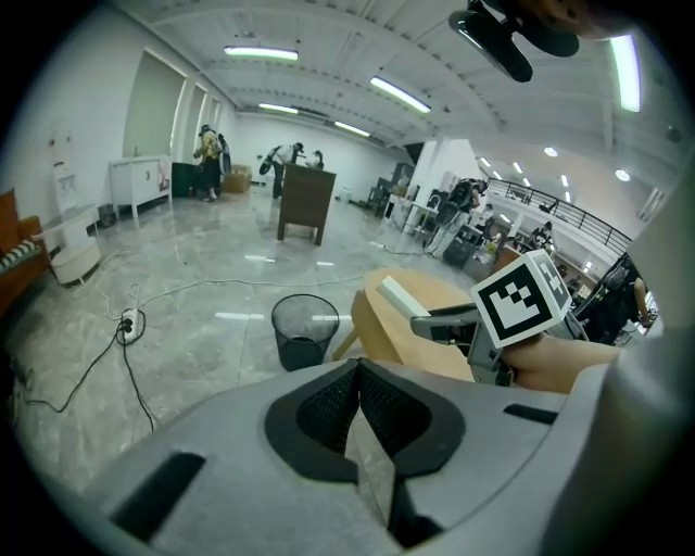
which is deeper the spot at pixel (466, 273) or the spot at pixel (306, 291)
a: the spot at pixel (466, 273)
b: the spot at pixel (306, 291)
a
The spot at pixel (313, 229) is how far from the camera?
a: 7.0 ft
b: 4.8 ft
a
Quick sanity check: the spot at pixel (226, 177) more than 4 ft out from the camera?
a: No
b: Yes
b
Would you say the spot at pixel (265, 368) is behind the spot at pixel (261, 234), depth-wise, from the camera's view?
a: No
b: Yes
a
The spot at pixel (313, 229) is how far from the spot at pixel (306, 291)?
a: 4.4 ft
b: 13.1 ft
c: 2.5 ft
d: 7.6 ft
a
